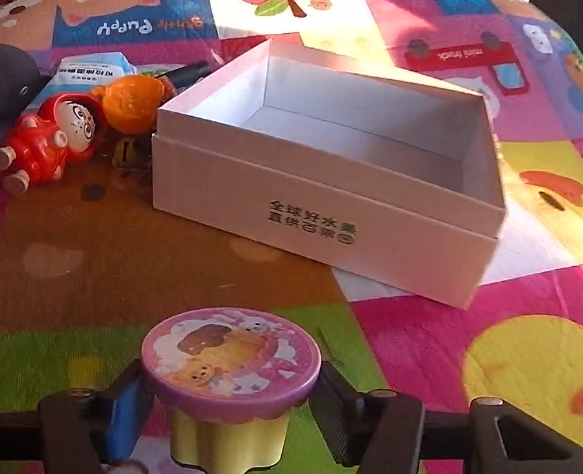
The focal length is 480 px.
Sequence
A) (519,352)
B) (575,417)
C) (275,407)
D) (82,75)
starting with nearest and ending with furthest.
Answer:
1. (275,407)
2. (575,417)
3. (519,352)
4. (82,75)

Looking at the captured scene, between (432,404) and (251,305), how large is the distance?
4.04 inches

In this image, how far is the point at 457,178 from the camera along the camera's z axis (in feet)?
1.263

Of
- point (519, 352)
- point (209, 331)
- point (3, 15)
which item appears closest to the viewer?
point (209, 331)

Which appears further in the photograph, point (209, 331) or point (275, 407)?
point (209, 331)

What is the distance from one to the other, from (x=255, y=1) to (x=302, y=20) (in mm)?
67

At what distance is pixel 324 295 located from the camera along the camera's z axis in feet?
0.849

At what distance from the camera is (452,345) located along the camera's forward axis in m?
0.244

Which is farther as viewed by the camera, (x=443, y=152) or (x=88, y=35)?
(x=88, y=35)

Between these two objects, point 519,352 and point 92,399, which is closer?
point 92,399

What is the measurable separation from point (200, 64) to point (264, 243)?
268mm

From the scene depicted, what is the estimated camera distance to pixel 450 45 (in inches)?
21.51

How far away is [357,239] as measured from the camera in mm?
260

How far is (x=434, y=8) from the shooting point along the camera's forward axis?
0.566 m

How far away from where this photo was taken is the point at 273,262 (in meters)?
0.273

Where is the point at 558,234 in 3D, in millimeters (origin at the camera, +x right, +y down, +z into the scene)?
(214, -4, 345)

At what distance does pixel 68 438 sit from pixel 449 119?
391 mm

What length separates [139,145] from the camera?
1.053ft

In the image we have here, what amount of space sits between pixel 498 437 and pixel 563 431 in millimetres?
180

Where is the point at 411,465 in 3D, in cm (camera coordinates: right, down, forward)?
(2.0, 3.5, 6.8)

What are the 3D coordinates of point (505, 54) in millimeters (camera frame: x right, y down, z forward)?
(278, -231, 546)

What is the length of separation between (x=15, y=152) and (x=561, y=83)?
61.4 cm

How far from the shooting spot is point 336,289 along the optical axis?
0.865 ft
